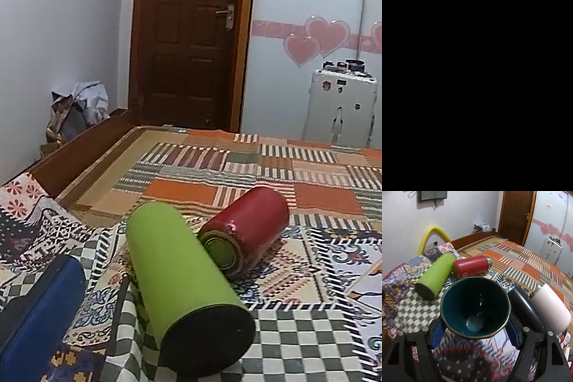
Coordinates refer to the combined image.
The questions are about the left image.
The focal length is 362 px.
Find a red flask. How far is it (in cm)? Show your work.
Pixel: (246, 221)
Edges: (229, 204), (265, 251)
Size in the image = √((265 − 229)² + (251 − 204)²) = 59 px
Physical size ≈ 5.7 cm
Depth = focal length × physical size ÷ size in the image = 362 × 5.7 ÷ 59 = 35.0 cm
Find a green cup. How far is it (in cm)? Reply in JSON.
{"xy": [184, 293], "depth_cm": 21.4}
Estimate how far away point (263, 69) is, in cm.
223.0
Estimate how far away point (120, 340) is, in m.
0.213
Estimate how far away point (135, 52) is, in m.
2.809
